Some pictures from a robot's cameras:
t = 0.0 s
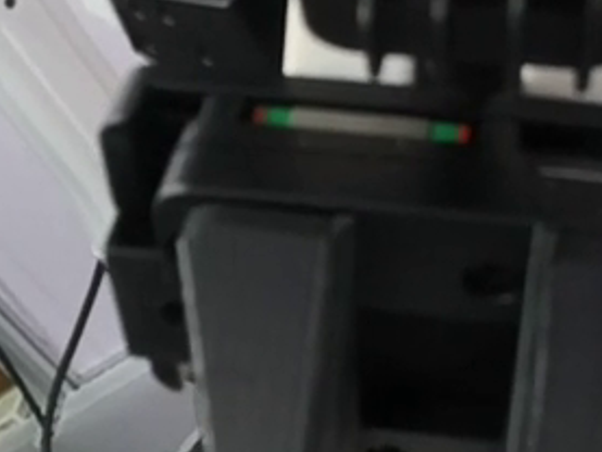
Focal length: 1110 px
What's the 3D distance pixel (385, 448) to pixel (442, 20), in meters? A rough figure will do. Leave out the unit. 0.09
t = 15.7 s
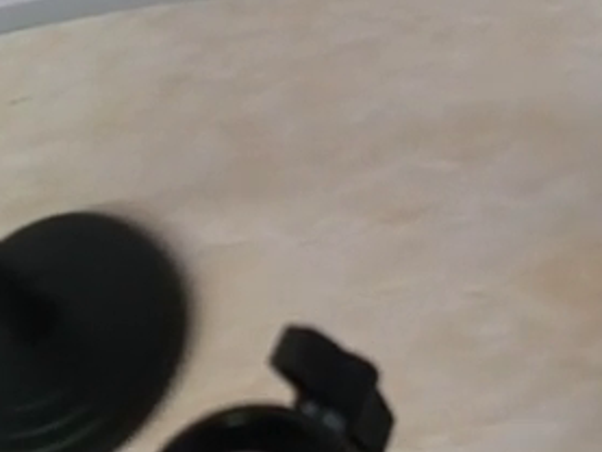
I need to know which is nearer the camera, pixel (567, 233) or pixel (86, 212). pixel (567, 233)
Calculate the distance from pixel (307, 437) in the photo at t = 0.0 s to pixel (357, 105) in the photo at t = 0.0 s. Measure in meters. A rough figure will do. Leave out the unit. 0.05
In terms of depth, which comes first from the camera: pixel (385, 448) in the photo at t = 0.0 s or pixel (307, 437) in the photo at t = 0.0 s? pixel (307, 437) in the photo at t = 0.0 s
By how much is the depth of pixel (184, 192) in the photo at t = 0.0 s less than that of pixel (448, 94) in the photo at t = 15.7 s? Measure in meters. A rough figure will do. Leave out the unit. 0.30
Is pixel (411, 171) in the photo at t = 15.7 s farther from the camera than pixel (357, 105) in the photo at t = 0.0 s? Yes.
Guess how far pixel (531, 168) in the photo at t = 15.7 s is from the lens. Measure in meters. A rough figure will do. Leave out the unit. 0.40
